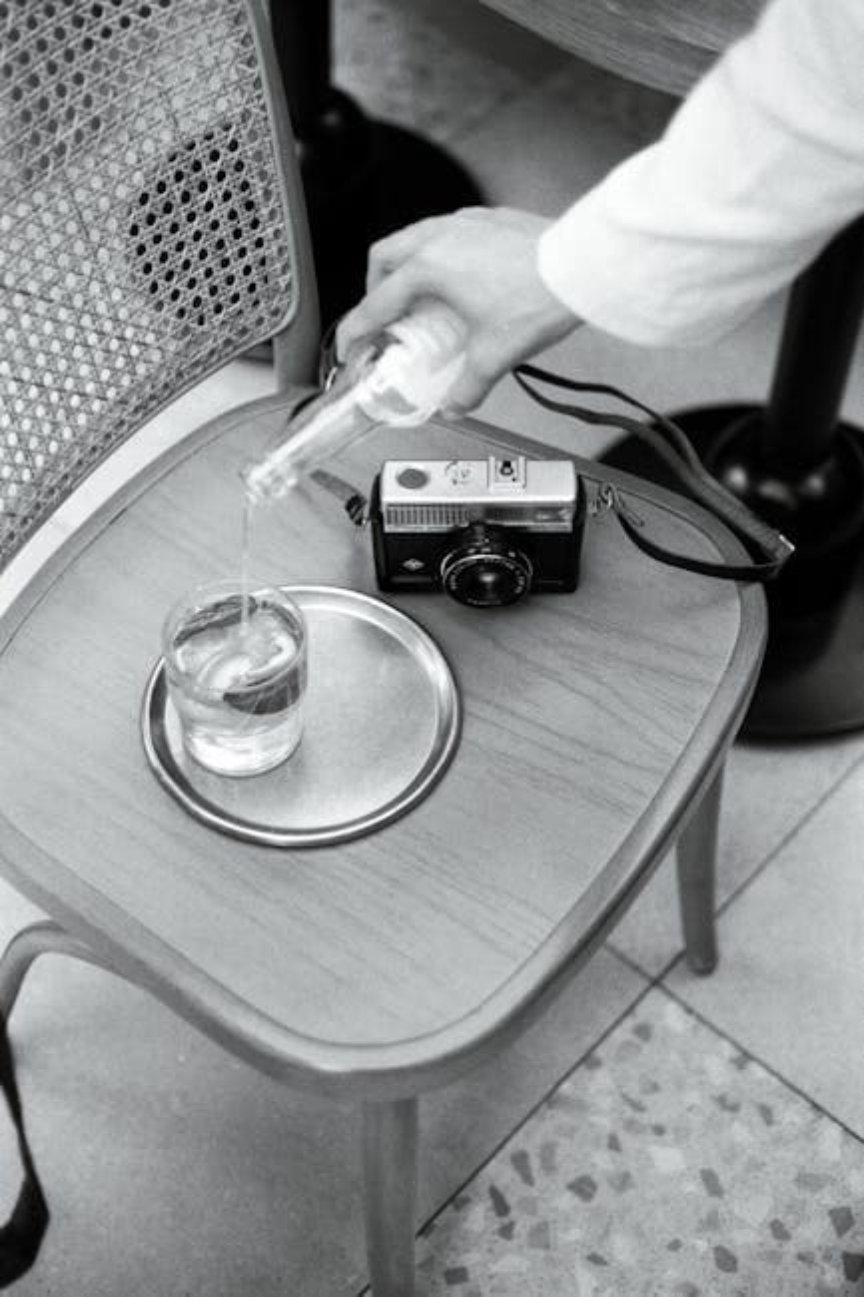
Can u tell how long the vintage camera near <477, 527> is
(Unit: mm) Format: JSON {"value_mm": 108}
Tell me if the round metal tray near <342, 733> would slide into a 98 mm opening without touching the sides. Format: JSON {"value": false}
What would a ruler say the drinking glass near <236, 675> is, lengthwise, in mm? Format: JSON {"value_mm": 97}
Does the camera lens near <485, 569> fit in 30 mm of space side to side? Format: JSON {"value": false}
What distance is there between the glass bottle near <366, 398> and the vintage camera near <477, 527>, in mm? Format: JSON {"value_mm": 101}
